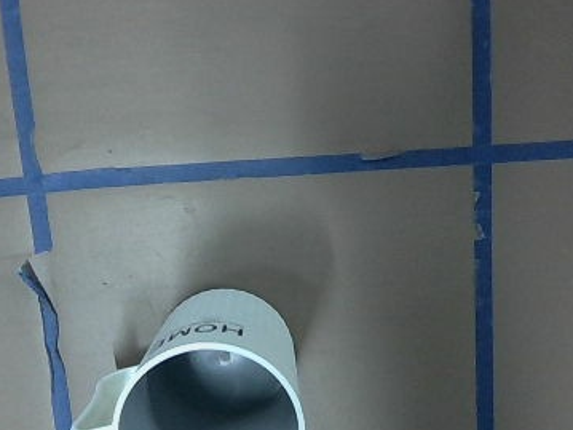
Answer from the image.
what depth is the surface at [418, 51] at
36.3 centimeters
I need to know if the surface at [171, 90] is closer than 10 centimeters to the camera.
no
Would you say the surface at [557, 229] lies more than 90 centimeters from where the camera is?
no
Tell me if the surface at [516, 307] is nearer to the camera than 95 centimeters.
yes
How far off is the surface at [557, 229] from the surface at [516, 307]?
4.6 centimeters
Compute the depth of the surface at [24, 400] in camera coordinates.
39.6 centimeters
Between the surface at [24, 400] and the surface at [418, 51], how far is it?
27.5 centimeters
